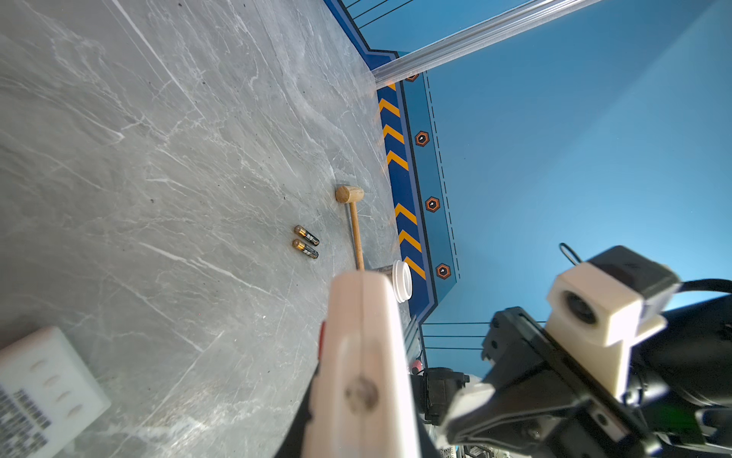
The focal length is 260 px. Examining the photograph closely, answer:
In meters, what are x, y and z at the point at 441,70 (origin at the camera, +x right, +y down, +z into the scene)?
(0.258, -0.438, 0.783)

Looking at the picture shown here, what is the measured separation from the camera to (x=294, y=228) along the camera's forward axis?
31.9 centimetres

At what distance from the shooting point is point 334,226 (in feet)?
1.36

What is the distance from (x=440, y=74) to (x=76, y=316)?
900mm

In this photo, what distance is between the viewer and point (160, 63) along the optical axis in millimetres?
198

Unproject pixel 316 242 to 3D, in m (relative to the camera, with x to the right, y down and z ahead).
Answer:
(-0.054, 0.023, 0.346)

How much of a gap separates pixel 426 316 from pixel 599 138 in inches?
25.12

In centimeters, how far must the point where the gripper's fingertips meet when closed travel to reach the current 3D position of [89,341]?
15.4

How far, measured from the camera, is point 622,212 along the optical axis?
2.055 ft

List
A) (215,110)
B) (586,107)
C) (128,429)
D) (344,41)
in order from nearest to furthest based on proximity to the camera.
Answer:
(128,429)
(215,110)
(344,41)
(586,107)

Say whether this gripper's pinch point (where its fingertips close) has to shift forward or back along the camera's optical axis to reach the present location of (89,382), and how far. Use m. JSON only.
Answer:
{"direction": "forward", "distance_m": 0.033}

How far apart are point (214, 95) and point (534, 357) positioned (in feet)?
1.09

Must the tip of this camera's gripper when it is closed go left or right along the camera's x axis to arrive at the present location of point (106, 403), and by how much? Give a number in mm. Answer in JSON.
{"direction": "left", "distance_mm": 129}

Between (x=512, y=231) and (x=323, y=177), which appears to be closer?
(x=323, y=177)

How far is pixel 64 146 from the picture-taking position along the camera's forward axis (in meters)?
0.14

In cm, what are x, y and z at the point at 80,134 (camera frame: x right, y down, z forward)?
(-16.1, -4.9, 15.0)

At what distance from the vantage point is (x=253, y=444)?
0.23 m

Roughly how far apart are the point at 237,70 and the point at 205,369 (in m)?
0.27

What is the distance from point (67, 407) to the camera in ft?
0.39

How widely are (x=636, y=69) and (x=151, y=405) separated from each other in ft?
3.33

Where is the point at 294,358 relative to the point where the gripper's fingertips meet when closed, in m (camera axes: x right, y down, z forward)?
(-0.069, 0.089, 0.192)

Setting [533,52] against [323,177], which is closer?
[323,177]

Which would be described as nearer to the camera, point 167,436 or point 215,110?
point 167,436

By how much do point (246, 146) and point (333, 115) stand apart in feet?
0.80

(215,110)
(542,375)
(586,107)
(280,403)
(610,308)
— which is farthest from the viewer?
(586,107)

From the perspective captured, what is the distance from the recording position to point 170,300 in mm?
181

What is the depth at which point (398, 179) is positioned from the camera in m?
0.84
